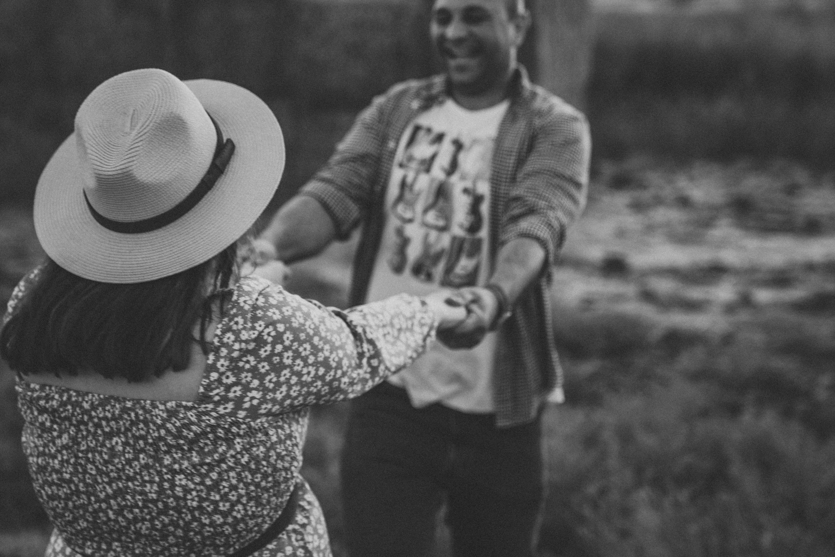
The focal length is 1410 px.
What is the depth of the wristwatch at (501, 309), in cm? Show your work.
Opposite edges: (491, 282), (496, 330)
Physical span ≈ 7.8 cm
Apparent span = √((496 − 491)² + (330 − 282)²) = 48 px
Distance = focal length × physical span ÷ apparent span = 1410 × 7.8 ÷ 48 = 229.1 cm
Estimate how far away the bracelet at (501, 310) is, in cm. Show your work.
Opposite edges: (490, 282), (495, 330)
Physical span ≈ 7.9 cm
Apparent span = √((495 − 490)² + (330 − 282)²) = 48 px
Distance = focal length × physical span ÷ apparent span = 1410 × 7.9 ÷ 48 = 232.1 cm
